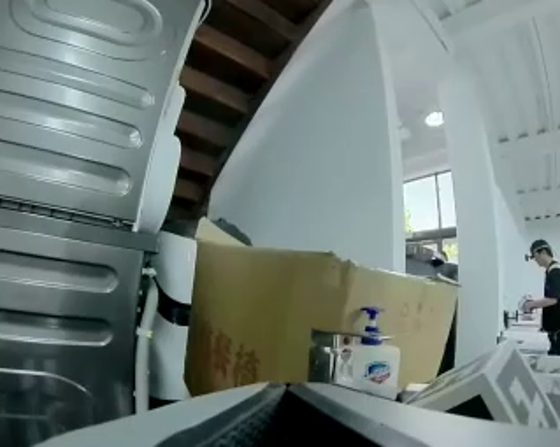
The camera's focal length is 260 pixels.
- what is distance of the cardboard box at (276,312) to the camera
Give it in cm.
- Roughly 41.4 centimetres
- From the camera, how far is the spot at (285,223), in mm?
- Roughly 1403 millimetres
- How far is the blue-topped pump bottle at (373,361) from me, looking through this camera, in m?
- Roughly 0.322 metres
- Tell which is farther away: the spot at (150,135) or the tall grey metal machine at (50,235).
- The spot at (150,135)
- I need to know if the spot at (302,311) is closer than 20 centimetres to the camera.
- No
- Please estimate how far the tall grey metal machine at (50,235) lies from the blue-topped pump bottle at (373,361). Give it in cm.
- Roughly 53.2 centimetres
